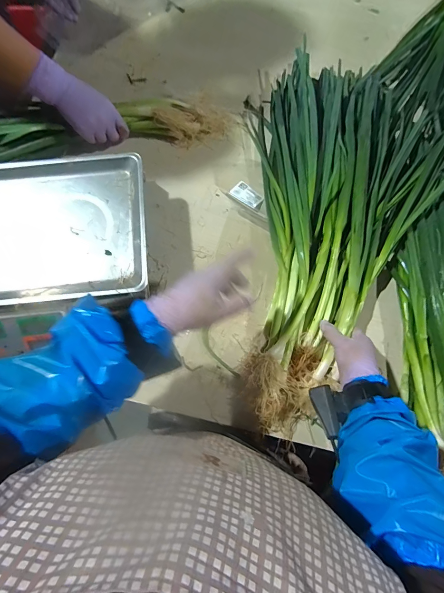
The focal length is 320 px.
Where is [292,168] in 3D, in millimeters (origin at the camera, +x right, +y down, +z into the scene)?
(133, -242, 614)

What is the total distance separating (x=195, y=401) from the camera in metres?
0.552

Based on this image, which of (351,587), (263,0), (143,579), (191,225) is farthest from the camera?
(263,0)

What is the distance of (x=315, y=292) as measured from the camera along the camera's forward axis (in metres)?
0.555

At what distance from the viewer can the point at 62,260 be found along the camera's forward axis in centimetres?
52.3

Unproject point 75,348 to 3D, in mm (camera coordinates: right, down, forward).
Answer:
(-146, 52, 323)

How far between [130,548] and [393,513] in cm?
24.8

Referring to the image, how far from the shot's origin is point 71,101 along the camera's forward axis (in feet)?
1.882

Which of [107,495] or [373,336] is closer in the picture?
[107,495]

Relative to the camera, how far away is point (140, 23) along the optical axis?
0.745m

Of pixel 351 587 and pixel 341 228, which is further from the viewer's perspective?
pixel 341 228

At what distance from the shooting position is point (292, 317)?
0.537 m

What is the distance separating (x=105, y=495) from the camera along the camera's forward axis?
0.755 feet

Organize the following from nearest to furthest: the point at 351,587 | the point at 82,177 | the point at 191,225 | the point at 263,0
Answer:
1. the point at 351,587
2. the point at 82,177
3. the point at 191,225
4. the point at 263,0

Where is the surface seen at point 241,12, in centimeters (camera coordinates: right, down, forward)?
(4.8, -69.2, 79.0)

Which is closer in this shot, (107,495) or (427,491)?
(107,495)

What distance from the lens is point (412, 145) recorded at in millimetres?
625

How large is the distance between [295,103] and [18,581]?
76.7 cm

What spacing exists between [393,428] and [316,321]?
202 mm

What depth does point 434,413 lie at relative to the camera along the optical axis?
512 mm

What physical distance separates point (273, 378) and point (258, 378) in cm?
2.3

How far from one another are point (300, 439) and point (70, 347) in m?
0.401

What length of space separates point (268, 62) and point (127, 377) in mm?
779
